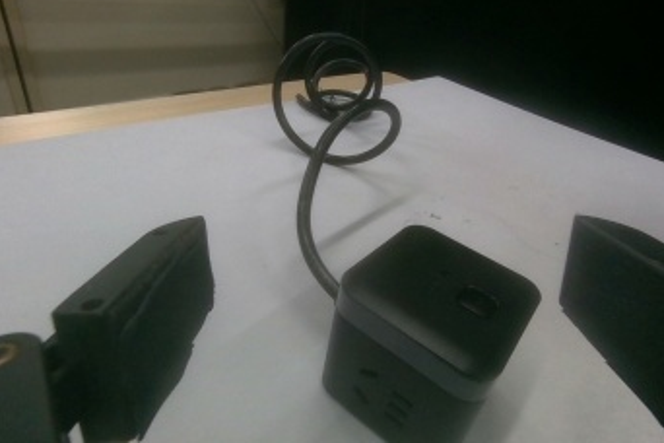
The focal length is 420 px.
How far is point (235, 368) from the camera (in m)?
0.175
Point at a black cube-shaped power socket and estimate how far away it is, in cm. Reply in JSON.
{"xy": [435, 306], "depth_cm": 14.2}
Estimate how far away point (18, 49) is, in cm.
115.5
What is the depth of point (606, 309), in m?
0.082
